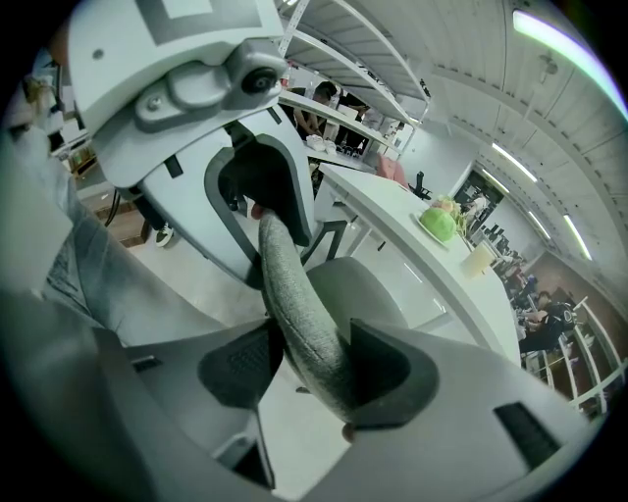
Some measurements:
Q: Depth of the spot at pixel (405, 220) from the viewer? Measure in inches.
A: 12.9 inches
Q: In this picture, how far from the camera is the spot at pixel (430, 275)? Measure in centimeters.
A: 27.5 centimeters
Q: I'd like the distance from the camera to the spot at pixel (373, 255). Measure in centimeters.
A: 152.6 centimeters
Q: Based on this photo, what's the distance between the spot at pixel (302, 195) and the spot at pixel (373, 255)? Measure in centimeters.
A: 155.3 centimeters
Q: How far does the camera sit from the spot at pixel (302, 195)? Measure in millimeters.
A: 111 millimeters
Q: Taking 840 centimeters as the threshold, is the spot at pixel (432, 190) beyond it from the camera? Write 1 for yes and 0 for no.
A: 0
